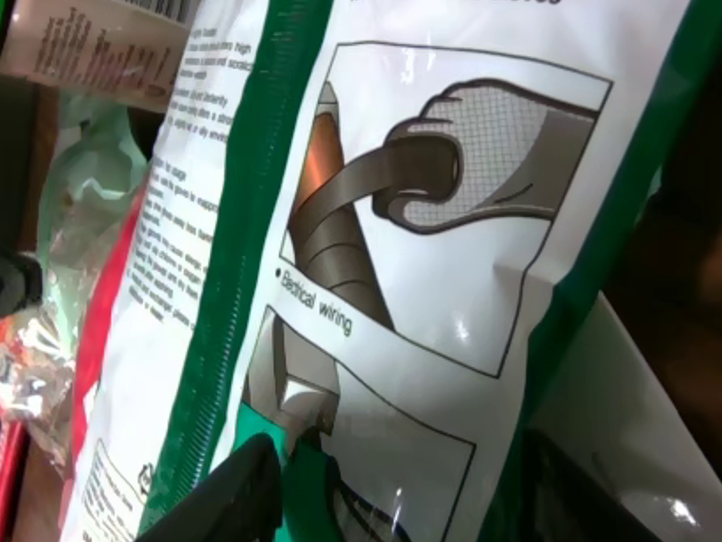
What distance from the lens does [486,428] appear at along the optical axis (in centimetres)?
8.1

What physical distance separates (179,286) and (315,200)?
55mm

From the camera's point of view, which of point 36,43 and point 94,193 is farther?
point 94,193

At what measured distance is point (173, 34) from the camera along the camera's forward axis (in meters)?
0.173

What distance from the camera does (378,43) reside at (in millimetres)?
99

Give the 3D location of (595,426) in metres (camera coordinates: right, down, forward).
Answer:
(0.036, 0.024, 0.086)

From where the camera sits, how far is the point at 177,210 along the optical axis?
0.151 metres

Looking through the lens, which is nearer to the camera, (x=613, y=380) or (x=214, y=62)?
(x=613, y=380)

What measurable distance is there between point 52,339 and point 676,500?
24.6 cm

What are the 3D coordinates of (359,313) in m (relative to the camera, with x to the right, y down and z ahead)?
(0.000, 0.007, 0.097)

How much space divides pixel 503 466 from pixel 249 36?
0.353ft

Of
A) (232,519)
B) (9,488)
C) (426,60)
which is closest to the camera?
(232,519)

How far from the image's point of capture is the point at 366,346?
95 millimetres

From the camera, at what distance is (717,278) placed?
77 millimetres

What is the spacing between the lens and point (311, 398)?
0.104 metres

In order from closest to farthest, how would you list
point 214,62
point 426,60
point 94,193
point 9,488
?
1. point 426,60
2. point 214,62
3. point 94,193
4. point 9,488

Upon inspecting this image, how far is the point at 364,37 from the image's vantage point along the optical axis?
102 mm

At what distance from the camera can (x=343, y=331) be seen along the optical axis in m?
0.099

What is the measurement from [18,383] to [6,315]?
0.346 feet

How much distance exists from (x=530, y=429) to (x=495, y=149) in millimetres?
44

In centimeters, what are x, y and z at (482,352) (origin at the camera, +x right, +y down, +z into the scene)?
(1.7, 1.2, 8.1)
